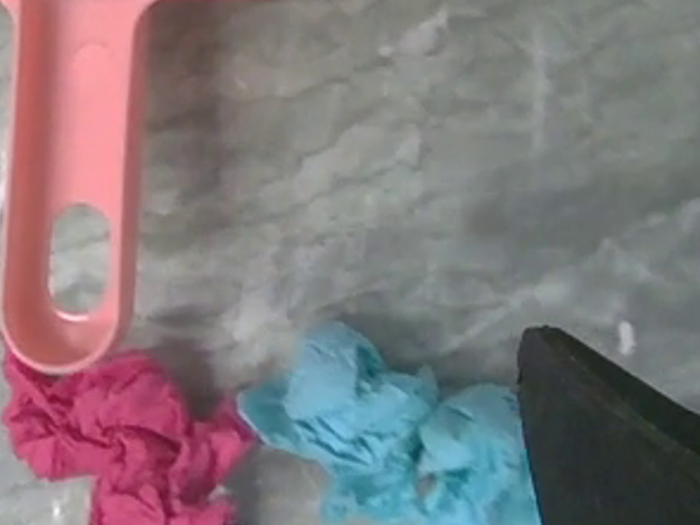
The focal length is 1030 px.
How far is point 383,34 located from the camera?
0.780ft

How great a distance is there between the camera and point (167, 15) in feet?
0.791

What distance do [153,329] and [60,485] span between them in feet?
0.161

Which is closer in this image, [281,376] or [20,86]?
[20,86]

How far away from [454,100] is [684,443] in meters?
0.148

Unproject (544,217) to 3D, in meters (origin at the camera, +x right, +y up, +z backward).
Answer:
(0.044, 0.011, -0.241)

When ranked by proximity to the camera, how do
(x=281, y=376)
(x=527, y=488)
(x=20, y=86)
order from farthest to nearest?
(x=281, y=376), (x=527, y=488), (x=20, y=86)

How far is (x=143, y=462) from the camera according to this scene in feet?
0.769

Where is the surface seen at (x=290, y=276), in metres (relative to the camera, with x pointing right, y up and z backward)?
(-0.015, -0.003, -0.249)

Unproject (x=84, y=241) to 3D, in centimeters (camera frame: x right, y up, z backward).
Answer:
(-6.6, 0.5, -25.2)

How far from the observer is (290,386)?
0.773 feet

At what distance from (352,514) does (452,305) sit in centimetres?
5.4

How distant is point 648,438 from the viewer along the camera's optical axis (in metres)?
0.102

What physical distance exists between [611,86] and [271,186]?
0.081 metres

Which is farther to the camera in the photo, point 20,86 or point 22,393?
point 22,393

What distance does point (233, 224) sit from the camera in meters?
0.248

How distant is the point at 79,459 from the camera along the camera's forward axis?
9.64 inches

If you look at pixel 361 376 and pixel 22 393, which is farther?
pixel 22 393

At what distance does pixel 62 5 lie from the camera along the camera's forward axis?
213 mm

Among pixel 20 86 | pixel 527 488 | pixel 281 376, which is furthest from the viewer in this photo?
pixel 281 376

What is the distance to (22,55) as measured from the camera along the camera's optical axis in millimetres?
208

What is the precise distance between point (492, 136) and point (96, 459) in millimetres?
120
